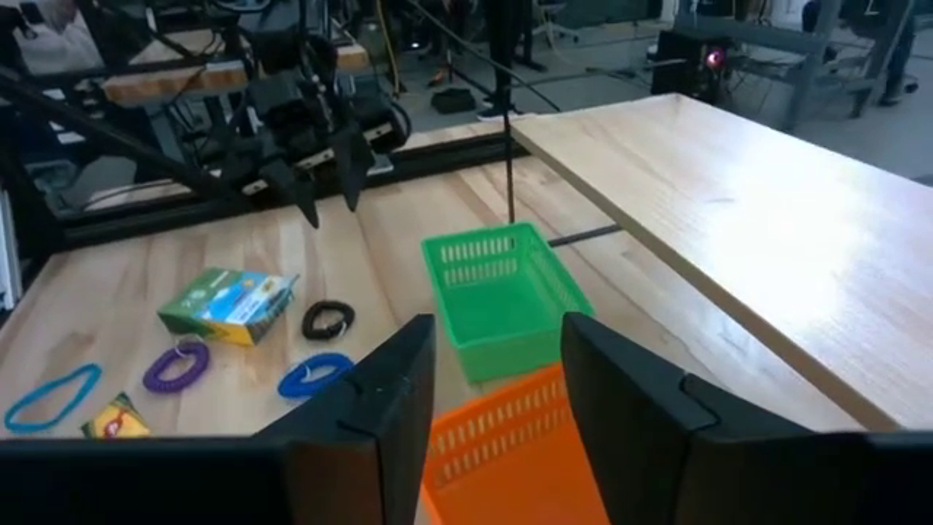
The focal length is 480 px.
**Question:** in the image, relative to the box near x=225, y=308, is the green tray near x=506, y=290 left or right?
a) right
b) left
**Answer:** a

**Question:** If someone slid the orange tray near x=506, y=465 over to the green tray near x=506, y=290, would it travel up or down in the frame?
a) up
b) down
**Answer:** a

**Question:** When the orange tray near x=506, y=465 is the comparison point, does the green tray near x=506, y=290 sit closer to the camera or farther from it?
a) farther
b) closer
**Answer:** a

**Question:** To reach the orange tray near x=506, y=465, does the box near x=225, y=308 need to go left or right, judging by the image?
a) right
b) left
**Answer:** a

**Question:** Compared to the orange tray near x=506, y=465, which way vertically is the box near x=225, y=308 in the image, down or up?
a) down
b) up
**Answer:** b

